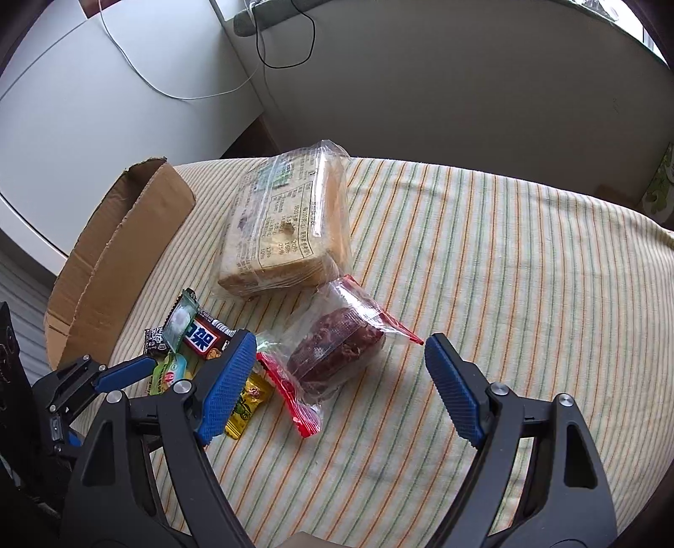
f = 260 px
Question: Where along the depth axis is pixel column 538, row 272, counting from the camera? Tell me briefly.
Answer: It's 0.129 metres away.

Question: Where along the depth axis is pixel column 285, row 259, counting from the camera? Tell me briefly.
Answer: It's 0.137 metres away.

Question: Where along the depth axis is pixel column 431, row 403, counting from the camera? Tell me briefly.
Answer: It's 0.115 metres away.

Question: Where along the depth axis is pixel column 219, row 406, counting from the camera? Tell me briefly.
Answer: It's 0.072 metres away.

